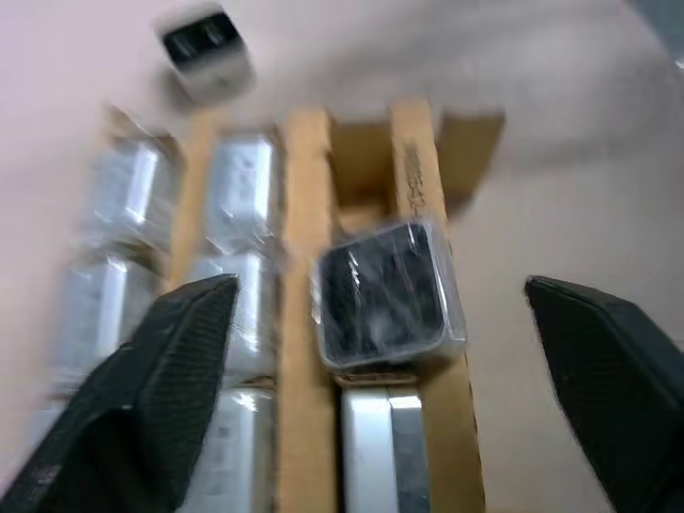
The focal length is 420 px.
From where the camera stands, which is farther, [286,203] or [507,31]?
[507,31]

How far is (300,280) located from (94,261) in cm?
7.2

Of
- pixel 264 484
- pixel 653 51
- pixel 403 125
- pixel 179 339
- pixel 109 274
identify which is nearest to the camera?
pixel 179 339

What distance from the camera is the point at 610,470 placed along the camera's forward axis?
68 mm

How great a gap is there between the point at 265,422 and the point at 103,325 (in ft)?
0.205

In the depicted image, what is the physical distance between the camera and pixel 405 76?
0.765 feet

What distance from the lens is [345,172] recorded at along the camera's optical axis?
0.601 ft

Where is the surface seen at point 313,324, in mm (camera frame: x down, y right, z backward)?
(22, -10, -139)

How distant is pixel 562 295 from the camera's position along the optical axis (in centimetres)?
8.5

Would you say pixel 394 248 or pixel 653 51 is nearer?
pixel 394 248

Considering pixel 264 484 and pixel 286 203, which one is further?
pixel 286 203

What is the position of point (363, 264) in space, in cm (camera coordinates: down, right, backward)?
(0.2, 0.6, -13.0)

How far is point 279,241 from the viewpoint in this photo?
151 millimetres

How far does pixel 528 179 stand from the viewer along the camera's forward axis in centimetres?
20.1

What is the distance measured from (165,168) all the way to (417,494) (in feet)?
0.479

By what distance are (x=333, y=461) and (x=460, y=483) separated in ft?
0.118

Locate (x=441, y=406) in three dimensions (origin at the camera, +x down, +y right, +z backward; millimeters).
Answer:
(45, 29, -127)

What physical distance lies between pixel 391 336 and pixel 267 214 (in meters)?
0.063

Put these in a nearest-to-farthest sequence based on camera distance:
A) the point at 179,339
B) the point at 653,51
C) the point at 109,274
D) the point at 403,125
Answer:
the point at 179,339, the point at 109,274, the point at 403,125, the point at 653,51

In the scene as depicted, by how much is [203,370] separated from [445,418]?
7.8 cm

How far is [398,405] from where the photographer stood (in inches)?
4.67

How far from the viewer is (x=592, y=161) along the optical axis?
204 millimetres

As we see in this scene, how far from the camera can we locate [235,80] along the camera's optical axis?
23.7cm
